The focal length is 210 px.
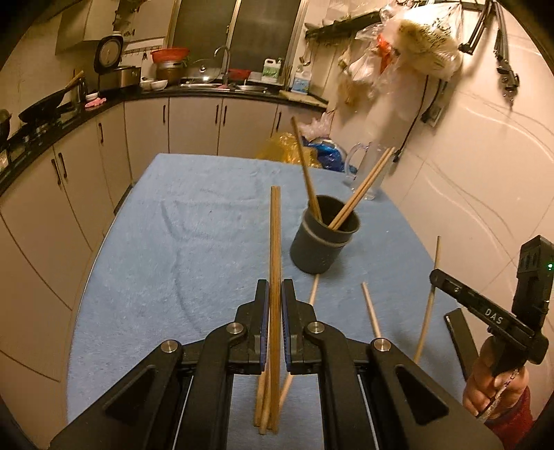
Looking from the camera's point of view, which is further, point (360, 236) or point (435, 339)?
point (360, 236)

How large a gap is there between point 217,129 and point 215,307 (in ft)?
4.347

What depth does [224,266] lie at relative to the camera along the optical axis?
11.90 inches

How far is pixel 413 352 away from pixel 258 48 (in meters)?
2.114

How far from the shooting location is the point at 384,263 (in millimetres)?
381

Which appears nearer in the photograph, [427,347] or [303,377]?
[303,377]

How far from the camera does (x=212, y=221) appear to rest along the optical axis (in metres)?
0.362

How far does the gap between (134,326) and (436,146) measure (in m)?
0.855

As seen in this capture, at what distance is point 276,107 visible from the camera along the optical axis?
1.232 metres

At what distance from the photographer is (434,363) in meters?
0.227

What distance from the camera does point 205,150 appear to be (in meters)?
1.374

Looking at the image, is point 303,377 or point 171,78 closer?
point 303,377

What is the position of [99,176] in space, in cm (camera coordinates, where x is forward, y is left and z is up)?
(90.3, 103.0, 32.2)

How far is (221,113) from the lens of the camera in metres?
1.201

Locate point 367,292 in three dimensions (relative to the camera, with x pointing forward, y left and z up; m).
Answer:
(0.317, -0.152, -0.101)

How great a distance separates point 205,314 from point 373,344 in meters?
0.222

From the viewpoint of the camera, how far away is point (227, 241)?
1.109 ft
